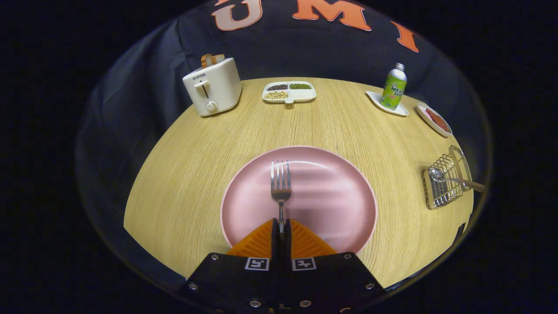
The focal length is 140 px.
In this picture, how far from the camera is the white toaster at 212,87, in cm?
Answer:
29.1 cm.
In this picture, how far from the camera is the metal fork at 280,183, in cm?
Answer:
21.1 cm.
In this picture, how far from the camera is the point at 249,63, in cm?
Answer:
57.6 cm.
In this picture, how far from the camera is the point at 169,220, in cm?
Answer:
19.1 cm.
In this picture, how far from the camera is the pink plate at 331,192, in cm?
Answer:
20.0 cm.
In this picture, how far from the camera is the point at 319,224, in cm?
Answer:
17.4 cm.
